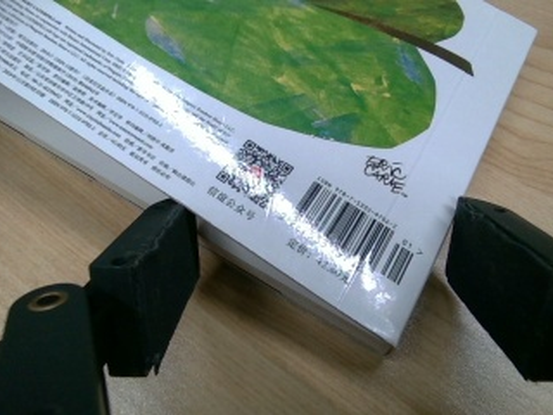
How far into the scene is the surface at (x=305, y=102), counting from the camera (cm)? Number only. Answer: 9.8
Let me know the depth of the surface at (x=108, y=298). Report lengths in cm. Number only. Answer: 6.3
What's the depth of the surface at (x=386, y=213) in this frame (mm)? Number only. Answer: 98
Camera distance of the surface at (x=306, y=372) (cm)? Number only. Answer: 9.4
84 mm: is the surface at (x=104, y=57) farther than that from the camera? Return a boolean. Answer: True
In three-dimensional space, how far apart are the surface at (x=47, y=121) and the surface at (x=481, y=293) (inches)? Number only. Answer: 5.4
